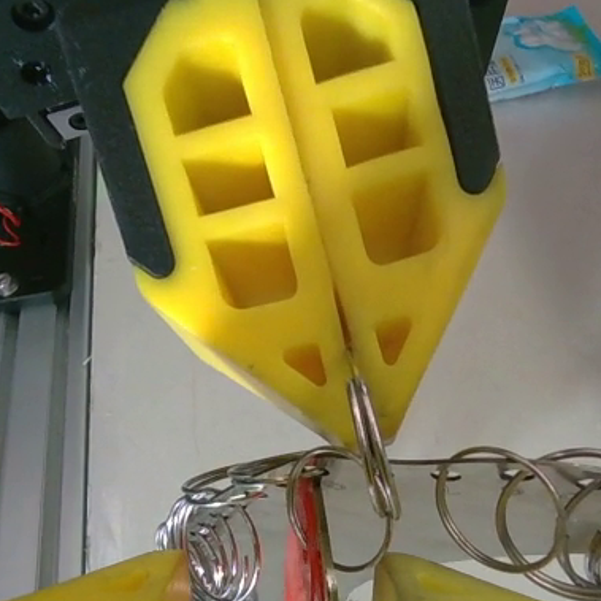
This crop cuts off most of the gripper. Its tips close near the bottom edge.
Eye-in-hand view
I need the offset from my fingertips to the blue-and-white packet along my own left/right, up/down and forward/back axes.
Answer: 176mm right, 69mm up, 398mm forward
